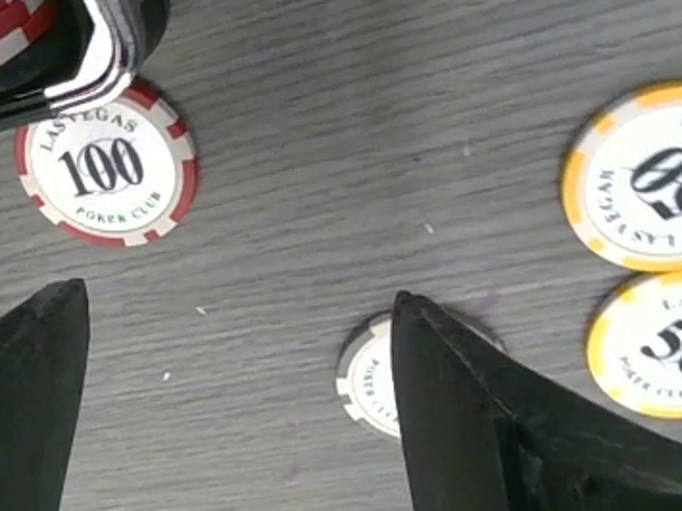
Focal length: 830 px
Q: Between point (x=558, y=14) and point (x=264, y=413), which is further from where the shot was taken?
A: point (x=264, y=413)
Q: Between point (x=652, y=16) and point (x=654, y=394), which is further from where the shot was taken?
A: point (x=654, y=394)
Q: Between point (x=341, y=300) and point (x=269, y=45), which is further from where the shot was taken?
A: point (x=341, y=300)
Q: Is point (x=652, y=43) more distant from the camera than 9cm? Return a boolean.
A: true
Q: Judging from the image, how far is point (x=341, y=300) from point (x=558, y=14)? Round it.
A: about 8cm
